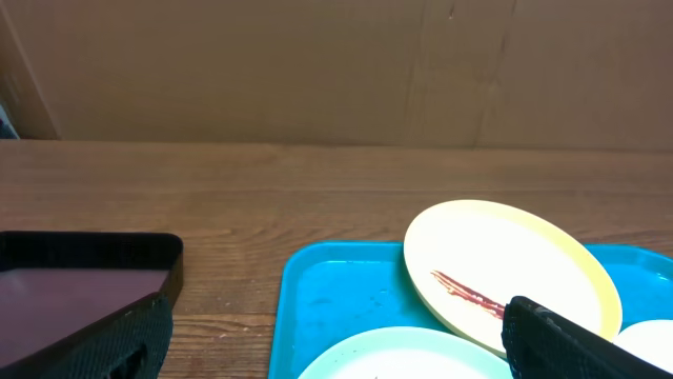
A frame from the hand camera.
dist the green plate at pixel (x=410, y=356) to the maroon tray at pixel (x=74, y=279)	307 millimeters
closest to lens, the green plate at pixel (x=410, y=356) or the maroon tray at pixel (x=74, y=279)	the green plate
the spot at pixel (x=537, y=118) camera distance	610 millimeters
depth reading for the spot at pixel (x=398, y=315)	296 millimeters
viewer distance to the spot at pixel (x=29, y=363)	58 millimeters
depth to the spot at pixel (x=426, y=231)	361 millimeters
the spot at pixel (x=301, y=166) depth value	538 millimeters
